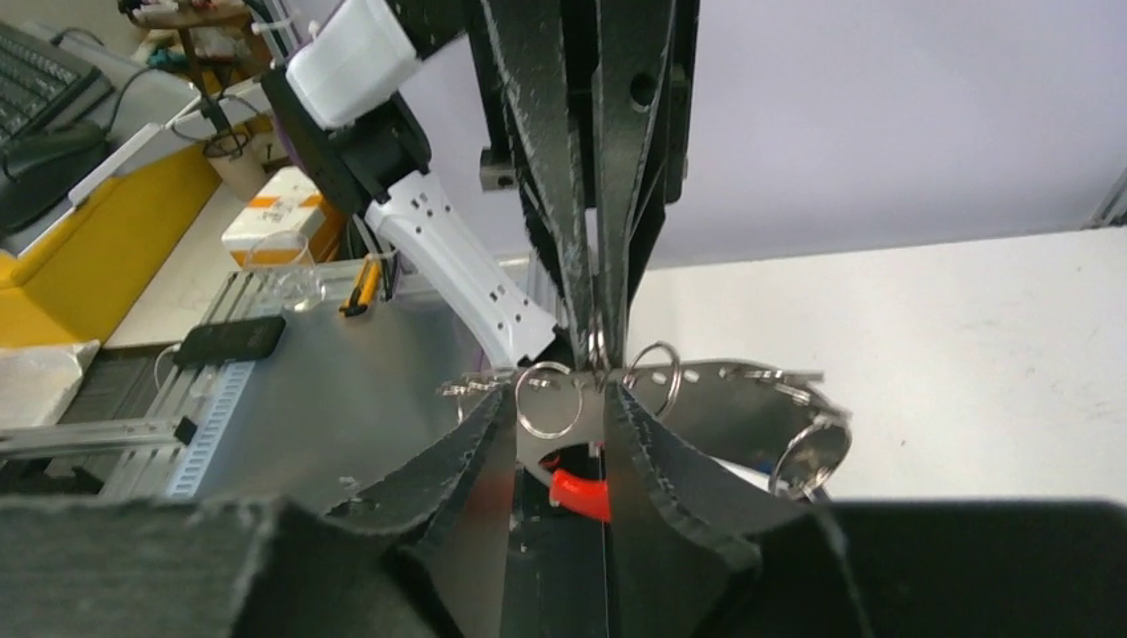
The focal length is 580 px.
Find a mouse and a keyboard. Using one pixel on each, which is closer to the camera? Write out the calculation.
Mouse: pixel (48, 158), depth: about 40.4 cm
Keyboard: pixel (48, 76), depth: about 48.9 cm
Compare the depths: 40.4 < 48.9
Closer: mouse
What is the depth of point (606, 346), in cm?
17.1
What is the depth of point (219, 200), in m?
2.60
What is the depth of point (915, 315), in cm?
68.5
